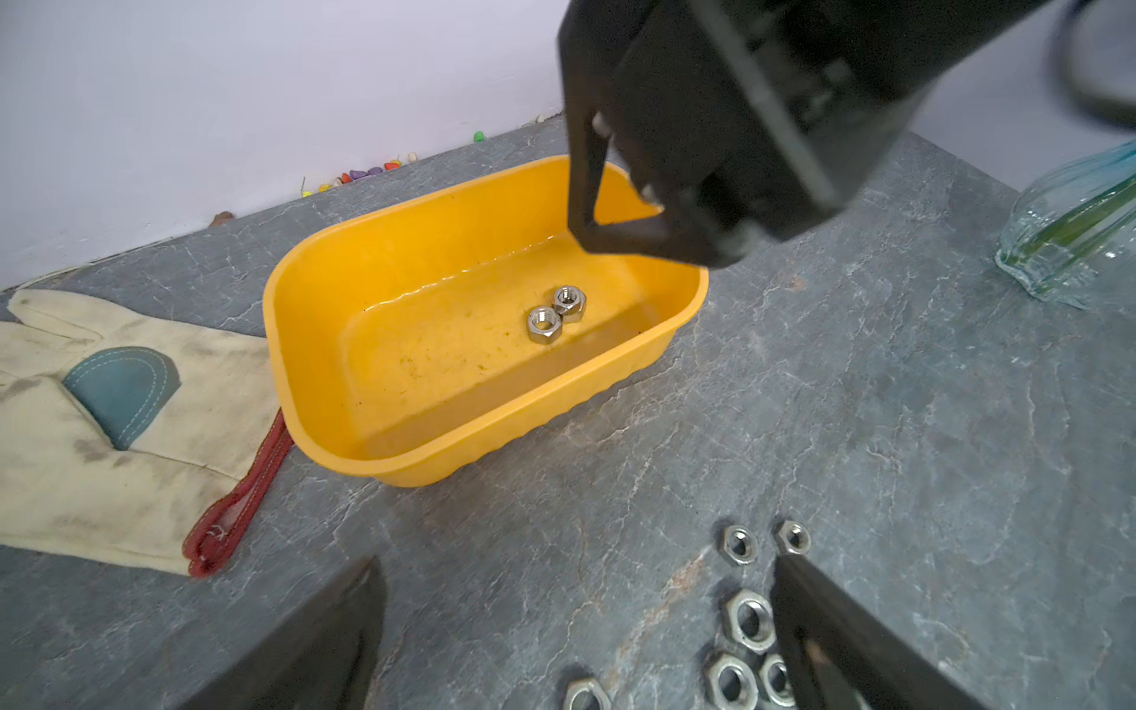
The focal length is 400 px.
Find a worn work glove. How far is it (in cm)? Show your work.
Location: (139, 407)
Opposite edges: (115, 562), (156, 319)
Apparent span = √((156 − 115)² + (562 − 319)²) = 246 px
Actual span ≈ 15.3 cm
Depth = focal length × actual span ÷ apparent span = 400 × 15.3 ÷ 246 = 24.9 cm
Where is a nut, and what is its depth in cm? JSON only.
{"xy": [747, 610], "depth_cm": 21.2}
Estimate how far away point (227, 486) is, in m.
0.222
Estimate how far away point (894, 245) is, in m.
0.368
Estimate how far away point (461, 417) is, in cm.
25.9
